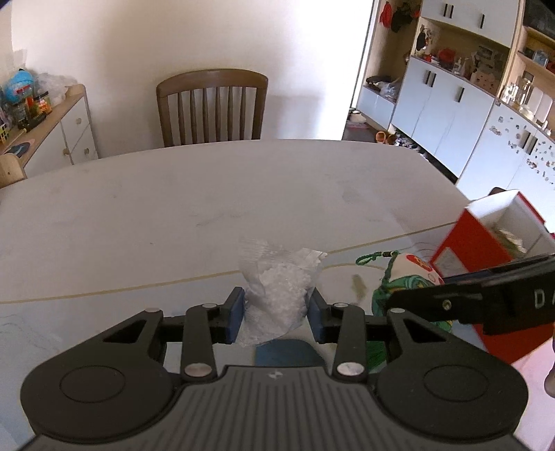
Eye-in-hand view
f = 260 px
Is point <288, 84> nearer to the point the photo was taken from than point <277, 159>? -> nope
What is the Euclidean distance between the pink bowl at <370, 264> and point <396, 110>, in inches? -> no pink bowl visible
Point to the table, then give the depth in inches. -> <215, 194>, 14.9 inches
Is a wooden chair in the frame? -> yep
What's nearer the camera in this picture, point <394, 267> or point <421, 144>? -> point <394, 267>
